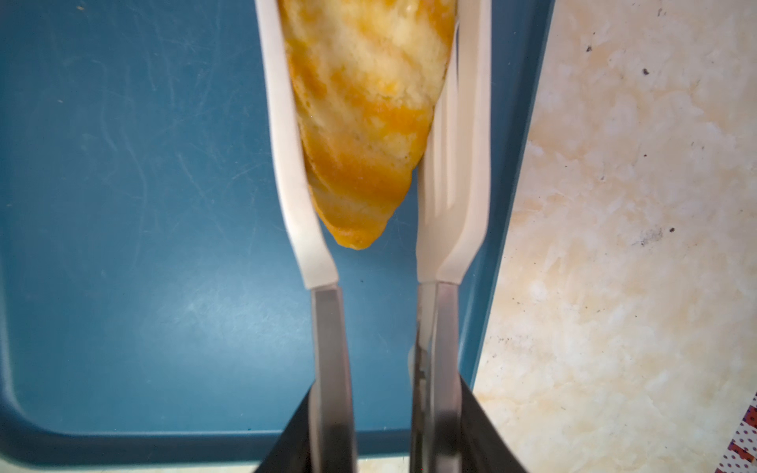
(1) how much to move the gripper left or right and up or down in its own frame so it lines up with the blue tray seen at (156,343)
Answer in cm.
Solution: left: 12.2 centimetres; down: 2.9 centimetres
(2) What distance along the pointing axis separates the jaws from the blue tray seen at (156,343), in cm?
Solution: 4.3 centimetres
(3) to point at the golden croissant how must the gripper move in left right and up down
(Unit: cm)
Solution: left: 0.3 centimetres; up: 9.6 centimetres
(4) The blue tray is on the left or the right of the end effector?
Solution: left
